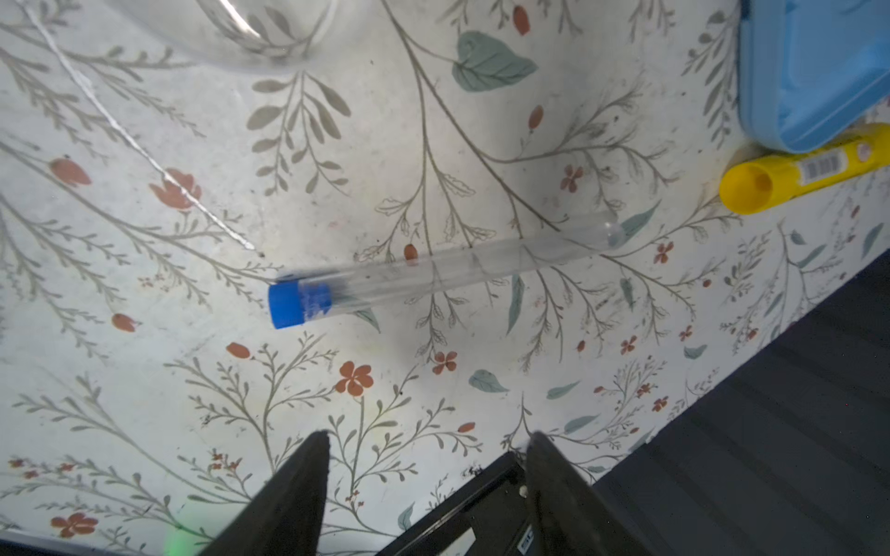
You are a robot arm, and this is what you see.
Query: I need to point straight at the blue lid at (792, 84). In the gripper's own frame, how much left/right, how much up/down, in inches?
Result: 7.1 to the right and 3.8 up
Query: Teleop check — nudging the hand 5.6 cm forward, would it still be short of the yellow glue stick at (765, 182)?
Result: Yes.
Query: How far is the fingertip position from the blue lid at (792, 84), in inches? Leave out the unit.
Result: 9.1
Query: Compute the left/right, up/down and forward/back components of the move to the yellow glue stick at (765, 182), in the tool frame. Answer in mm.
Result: 172 to the right, 54 up and 96 forward
